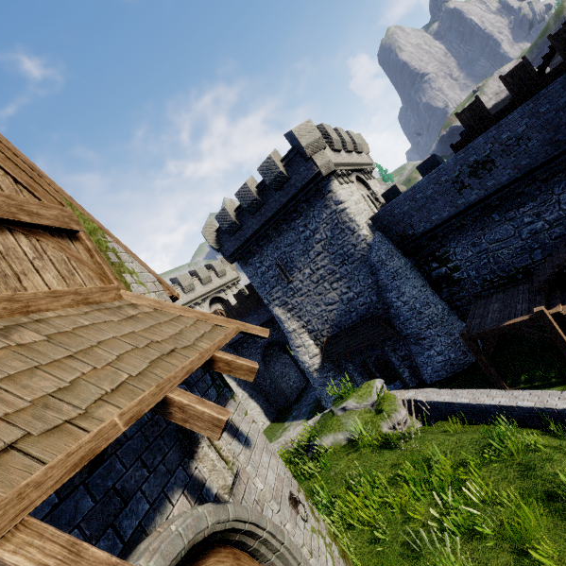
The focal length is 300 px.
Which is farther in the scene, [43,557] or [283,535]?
[283,535]

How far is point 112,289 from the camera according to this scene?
154 inches

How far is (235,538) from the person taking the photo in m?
3.10

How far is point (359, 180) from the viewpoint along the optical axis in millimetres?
22590

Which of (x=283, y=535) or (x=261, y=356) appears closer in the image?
(x=283, y=535)

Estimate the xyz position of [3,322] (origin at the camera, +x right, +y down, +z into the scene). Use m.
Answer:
(-2.17, 0.30, 2.41)

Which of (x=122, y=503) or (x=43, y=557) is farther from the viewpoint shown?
(x=122, y=503)

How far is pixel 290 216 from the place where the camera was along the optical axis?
1995cm

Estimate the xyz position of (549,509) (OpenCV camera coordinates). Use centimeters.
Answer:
(389, 330, 435)

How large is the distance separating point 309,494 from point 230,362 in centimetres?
679

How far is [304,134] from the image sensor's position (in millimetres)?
16993

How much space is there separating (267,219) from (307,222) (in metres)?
2.75

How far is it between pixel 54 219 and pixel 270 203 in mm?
16776

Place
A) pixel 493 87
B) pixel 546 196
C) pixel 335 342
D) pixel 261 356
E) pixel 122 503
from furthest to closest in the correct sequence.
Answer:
pixel 493 87 → pixel 261 356 → pixel 335 342 → pixel 546 196 → pixel 122 503

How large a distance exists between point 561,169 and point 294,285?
50.3 feet

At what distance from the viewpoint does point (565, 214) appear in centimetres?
1364

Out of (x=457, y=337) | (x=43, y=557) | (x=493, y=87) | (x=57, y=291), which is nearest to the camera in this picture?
(x=43, y=557)

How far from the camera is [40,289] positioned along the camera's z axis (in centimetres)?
307

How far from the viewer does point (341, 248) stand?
62.0ft

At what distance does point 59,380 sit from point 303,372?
109ft

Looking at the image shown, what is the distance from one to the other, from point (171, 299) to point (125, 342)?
255 centimetres

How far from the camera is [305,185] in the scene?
18.2m

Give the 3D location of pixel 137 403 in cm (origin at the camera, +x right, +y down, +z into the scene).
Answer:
(-95, 78, 202)
